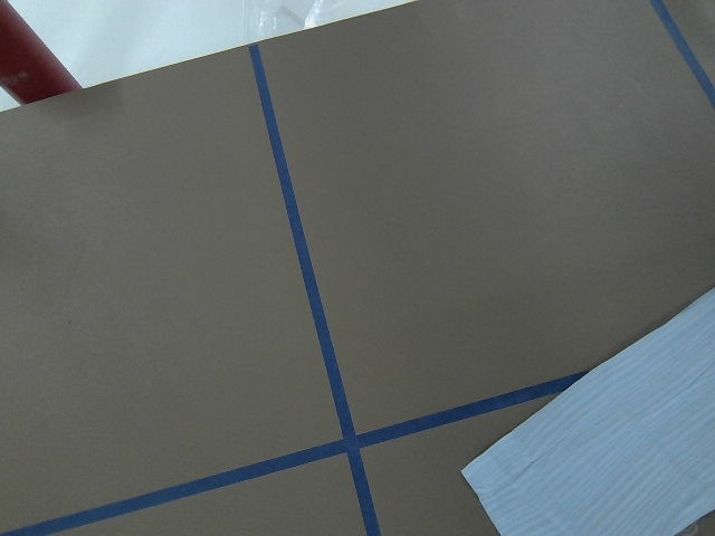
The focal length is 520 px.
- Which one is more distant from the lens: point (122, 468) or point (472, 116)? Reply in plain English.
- Looking at point (122, 468) and point (472, 116), the one further back is point (472, 116).
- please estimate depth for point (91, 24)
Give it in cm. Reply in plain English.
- Point (91, 24) sits 64.8 centimetres from the camera.
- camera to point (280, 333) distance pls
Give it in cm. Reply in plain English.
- In camera coordinates, point (280, 333) has a depth of 42.8 centimetres.
